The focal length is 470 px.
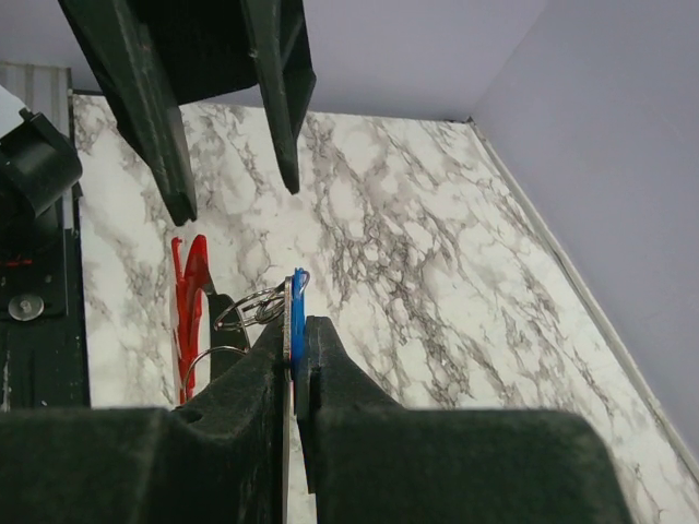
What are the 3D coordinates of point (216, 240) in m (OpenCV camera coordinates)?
(-0.163, -0.026, 0.572)

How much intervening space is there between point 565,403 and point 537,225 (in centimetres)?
32.9

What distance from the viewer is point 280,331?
124 mm

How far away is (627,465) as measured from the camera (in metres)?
0.615

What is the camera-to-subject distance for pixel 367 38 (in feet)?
2.504

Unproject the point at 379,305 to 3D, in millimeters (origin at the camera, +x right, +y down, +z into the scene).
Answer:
(38, 56, 612)

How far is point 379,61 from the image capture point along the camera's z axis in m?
0.810

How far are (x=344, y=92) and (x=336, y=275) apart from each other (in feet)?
1.286

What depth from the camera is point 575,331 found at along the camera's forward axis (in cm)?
72.4

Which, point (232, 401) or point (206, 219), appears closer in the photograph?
point (232, 401)

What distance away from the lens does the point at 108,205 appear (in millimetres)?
543

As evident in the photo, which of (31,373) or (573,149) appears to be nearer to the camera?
(31,373)

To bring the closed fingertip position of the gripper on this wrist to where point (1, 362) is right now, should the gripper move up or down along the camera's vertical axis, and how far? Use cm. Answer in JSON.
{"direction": "down", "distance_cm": 7.2}

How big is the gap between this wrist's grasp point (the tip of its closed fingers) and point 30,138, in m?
0.371

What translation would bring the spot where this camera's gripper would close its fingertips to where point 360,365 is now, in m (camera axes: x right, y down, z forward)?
(0.028, 0.100, 0.402)

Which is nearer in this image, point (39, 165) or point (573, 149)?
point (39, 165)

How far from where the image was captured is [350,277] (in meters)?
0.618

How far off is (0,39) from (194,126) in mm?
260

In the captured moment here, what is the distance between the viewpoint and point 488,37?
0.846 metres

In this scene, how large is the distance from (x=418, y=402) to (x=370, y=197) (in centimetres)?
31.5

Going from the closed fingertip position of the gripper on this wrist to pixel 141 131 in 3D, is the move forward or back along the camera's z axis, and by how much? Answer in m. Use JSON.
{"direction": "back", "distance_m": 0.019}

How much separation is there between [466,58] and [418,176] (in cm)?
25.9

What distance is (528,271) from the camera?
2.501 ft

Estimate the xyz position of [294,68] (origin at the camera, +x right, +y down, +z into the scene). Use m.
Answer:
(-0.022, -0.076, 0.184)

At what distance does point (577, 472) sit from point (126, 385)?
0.479 metres

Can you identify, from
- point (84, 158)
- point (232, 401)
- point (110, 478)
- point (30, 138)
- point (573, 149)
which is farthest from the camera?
point (573, 149)

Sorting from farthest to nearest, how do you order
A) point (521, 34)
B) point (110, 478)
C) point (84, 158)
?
point (521, 34) > point (84, 158) > point (110, 478)
